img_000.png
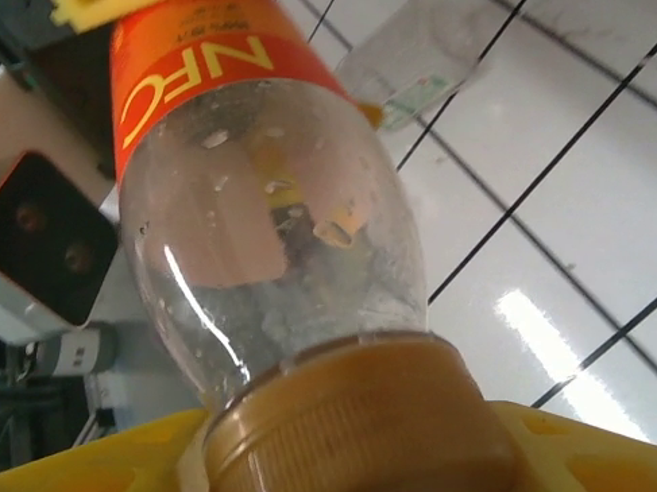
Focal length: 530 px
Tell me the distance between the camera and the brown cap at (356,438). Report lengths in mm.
65mm
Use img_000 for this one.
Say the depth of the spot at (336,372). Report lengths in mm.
70mm
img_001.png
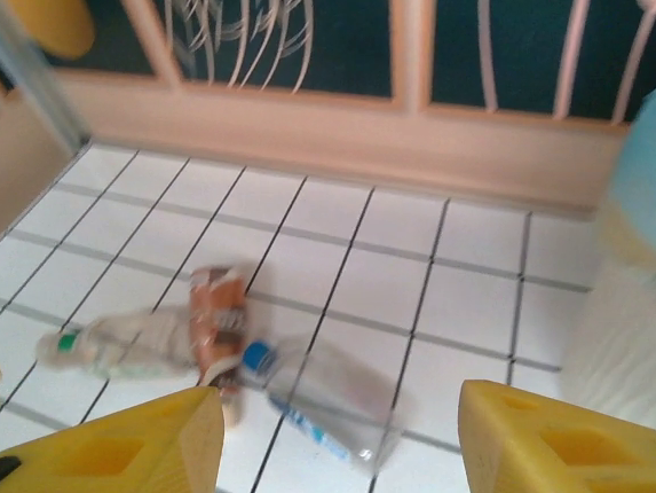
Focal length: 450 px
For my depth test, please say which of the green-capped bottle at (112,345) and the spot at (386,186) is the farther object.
The spot at (386,186)
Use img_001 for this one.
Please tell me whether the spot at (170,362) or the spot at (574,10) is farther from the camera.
The spot at (170,362)
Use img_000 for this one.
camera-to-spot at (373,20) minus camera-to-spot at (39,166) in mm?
315mm
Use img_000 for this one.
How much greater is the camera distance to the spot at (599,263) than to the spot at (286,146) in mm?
203mm
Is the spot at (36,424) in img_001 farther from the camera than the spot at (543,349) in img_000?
Yep
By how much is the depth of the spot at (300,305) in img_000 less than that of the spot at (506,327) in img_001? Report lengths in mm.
387mm
